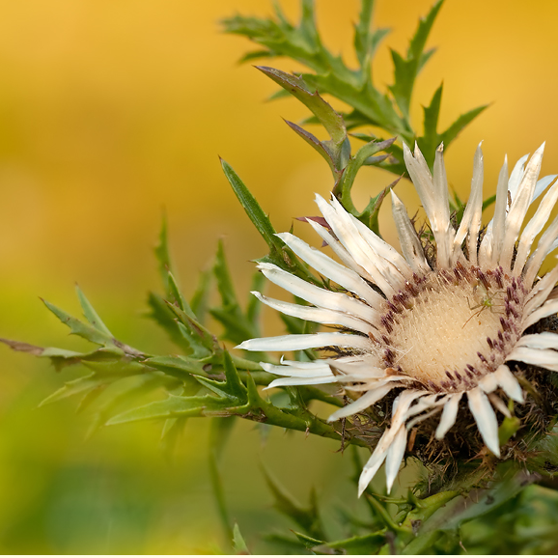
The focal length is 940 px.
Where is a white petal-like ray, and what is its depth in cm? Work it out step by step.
Location: (306, 342)
Opposite edges: (236, 348), (369, 339)
Size in the image = √((369 - 236)² + (348 - 339)²) = 133 px
Actual size ≈ 2.4 cm
Depth = focal length · actual size / size in the image = 940 · 2.4 / 133 = 17.0 cm
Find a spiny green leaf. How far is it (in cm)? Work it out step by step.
Location: (172, 408)
Opposite edges: (105, 423), (231, 401)
Size in the image = √((231 - 105)² + (423 - 401)²) = 128 px
Actual size ≈ 2.2 cm
Depth = focal length · actual size / size in the image = 940 · 2.2 / 128 = 16.2 cm
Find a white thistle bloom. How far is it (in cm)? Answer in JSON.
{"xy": [439, 304], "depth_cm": 17.8}
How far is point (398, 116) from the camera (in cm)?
21.8
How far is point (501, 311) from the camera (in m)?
0.173
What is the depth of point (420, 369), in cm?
16.8
